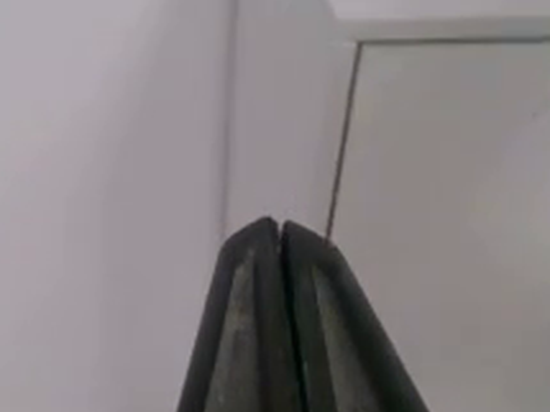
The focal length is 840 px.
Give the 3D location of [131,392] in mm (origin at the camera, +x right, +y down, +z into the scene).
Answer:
(-143, 186, 811)

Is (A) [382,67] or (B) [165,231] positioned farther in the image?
(B) [165,231]

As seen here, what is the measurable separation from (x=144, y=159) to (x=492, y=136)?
320mm

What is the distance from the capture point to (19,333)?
0.73 m

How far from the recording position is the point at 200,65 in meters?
0.59

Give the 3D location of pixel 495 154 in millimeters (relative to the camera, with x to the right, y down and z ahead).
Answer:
(96, -22, 382)

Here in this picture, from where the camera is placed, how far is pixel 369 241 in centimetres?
40.3

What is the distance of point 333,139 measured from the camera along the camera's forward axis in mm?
357

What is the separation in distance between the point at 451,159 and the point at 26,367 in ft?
1.69

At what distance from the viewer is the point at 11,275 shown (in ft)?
2.23

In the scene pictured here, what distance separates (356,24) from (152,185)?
1.144 feet

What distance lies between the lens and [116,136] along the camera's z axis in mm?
614

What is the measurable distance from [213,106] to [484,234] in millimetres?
261

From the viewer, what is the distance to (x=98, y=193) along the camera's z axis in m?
0.64

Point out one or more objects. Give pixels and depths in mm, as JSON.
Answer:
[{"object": "cabinet", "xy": [525, 252], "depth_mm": 428}]

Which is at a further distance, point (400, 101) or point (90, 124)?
point (90, 124)

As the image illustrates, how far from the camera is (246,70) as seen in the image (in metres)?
0.54

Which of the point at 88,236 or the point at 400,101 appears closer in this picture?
the point at 400,101
